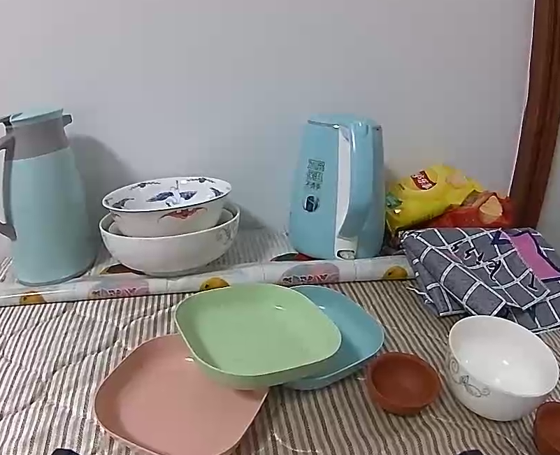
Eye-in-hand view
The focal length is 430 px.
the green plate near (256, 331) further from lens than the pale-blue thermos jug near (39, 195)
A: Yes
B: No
B: No
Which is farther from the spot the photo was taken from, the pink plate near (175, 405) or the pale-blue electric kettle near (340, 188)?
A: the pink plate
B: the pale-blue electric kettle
B: the pale-blue electric kettle
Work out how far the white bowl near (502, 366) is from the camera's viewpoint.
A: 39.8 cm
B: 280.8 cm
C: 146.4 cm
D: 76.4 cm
A: 39.8 cm
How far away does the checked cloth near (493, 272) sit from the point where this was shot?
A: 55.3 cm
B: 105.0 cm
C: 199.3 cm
A: 55.3 cm
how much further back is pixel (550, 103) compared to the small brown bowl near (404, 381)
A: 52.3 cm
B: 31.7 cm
B: 31.7 cm
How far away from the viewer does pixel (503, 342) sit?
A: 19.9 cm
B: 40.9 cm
B: 40.9 cm
